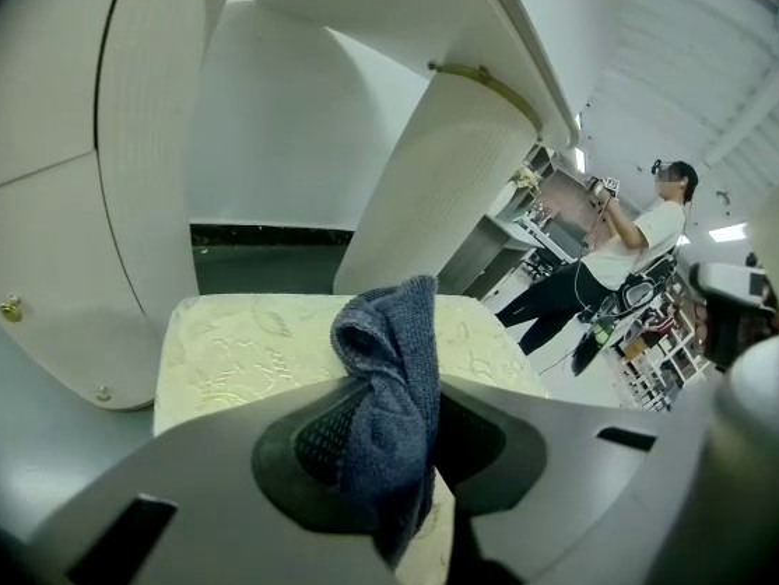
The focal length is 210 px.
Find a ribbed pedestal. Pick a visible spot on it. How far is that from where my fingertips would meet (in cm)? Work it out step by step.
Where the fingertips would meet: pixel (408, 371), depth ≈ 11.0 cm
Ribbed pedestal: pixel (438, 192), depth ≈ 41.5 cm
Forward = object depth - fingertip depth = 41.5 - 11.0 = 30.5 cm
Right of the fingertips ≈ 8.3 cm
Down from the fingertips ≈ -22.3 cm
Total distance = √(forward² + right² + down²) = √(30.5² + 8.3² + (-22.3)²) = 38.7 cm
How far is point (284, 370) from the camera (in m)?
0.106
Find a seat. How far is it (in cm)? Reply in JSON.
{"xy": [235, 347], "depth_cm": 10.1}
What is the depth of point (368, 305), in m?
0.093
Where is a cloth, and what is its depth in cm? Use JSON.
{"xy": [390, 371], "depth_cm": 8.3}
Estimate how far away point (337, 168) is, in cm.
70.2
